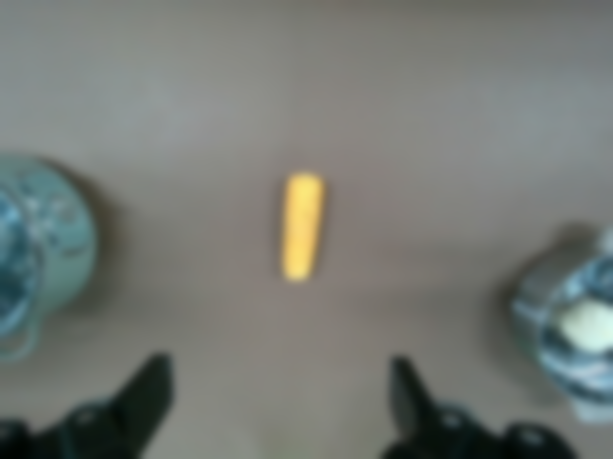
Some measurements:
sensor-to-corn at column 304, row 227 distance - 0.530m.
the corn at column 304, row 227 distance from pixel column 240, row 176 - 0.125m.
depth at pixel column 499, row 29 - 0.517m.
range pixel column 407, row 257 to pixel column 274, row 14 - 0.405m.
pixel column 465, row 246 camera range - 0.573m.
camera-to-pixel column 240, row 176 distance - 0.557m.
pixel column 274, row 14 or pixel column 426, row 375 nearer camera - Pixel column 274, row 14.
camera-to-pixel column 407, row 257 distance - 0.577m.
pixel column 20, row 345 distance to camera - 0.593m.
